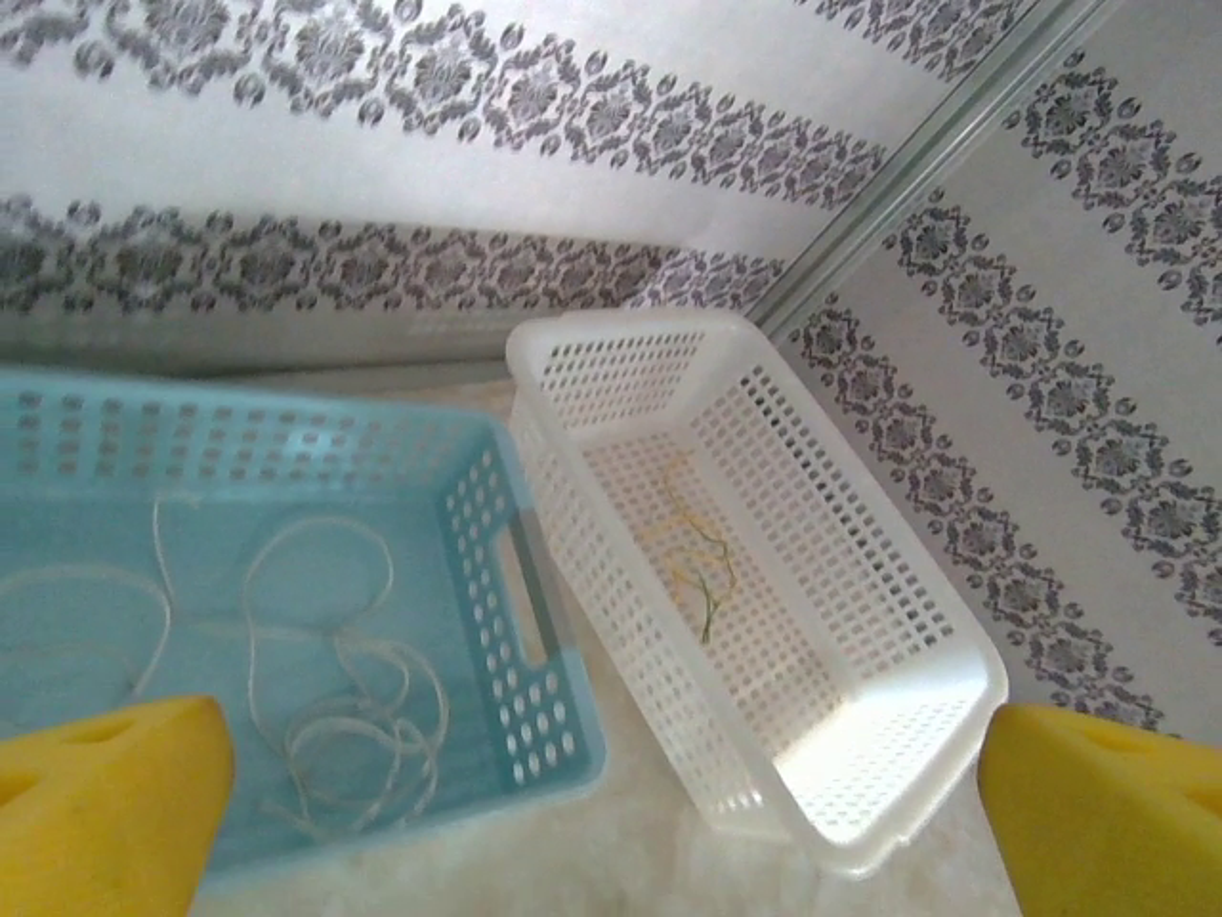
Query: When you look at this picture and think about how far things are from the camera, which would you say is nearer, the pale blue basket at (x=506, y=612) or the white basket at (x=860, y=554)?
[A] the white basket
[B] the pale blue basket
Result: B
Query: Can you measure the pale blue basket at (x=506, y=612) to the white basket at (x=860, y=554)?
[A] 0.57 m
[B] 0.30 m
Result: B
